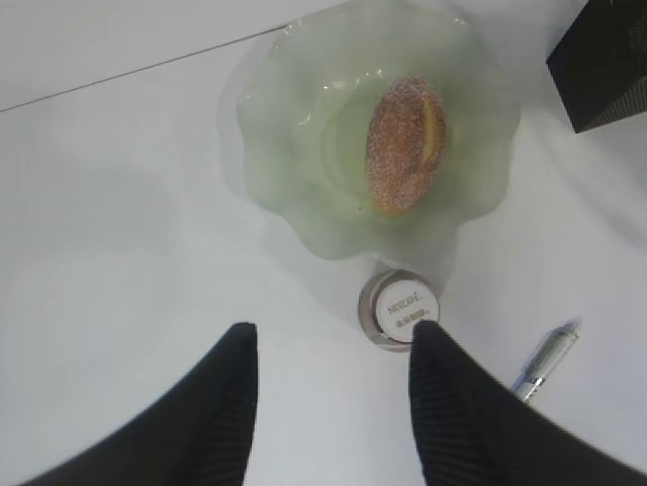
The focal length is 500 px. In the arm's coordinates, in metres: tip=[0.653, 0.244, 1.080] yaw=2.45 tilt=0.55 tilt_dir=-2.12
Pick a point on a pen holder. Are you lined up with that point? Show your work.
Pen holder: pixel (598, 60)
Spot straight below the gripper: (357, 328)
Error right in the image ≈ 0.175 m
Error up in the image ≈ 0.194 m
Image right, in the arm's axes = (cos(yaw), sin(yaw)) = (cos(2.45), sin(2.45)) = (-0.770, 0.638)
Image up, in the arm's axes = (-sin(yaw), cos(yaw)) = (-0.638, -0.770)
Move = error right × image right + error up × image up = 0.175 × (-0.770, 0.638) + 0.194 × (-0.638, -0.770) = (-0.259, -0.038) m
Target = tip + move = (0.653, 0.244) + (-0.259, -0.038) = (0.394, 0.206) m
Distance to move = √((-0.259)² + (-0.038)²) = 0.262 m
Lined up (within 0.02 m)? 0.262 ≥ 0.02, so no
